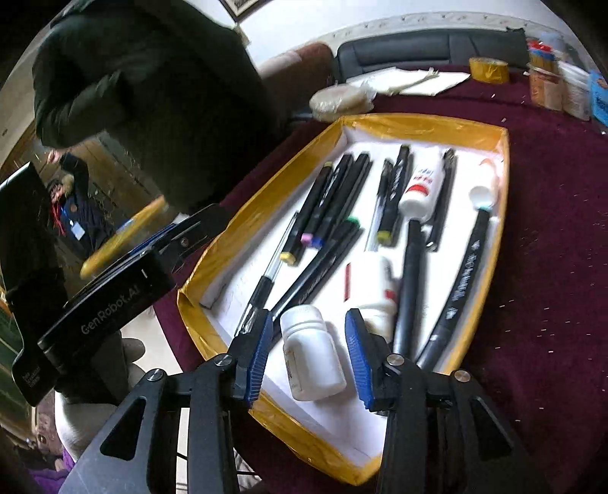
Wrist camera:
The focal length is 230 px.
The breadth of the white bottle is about 3.2 cm.
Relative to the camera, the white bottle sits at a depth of 12.8 cm.
